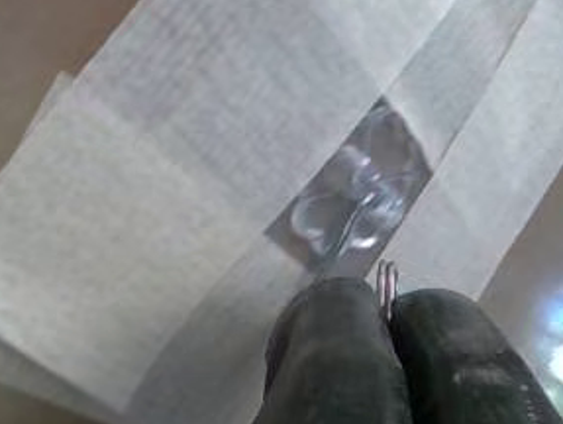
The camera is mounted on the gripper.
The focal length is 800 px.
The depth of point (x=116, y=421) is 4.4 in.
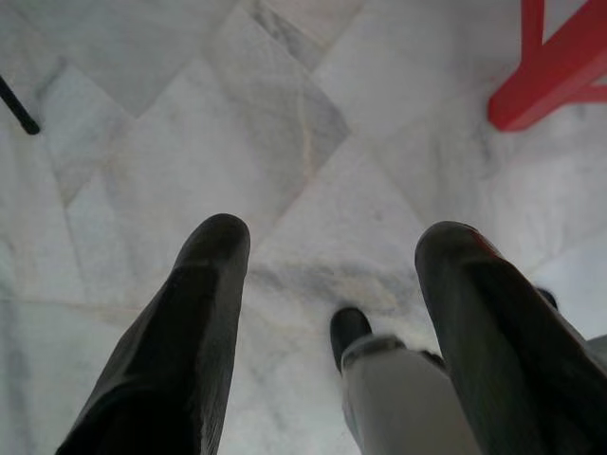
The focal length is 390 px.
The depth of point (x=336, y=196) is 27.1 in.
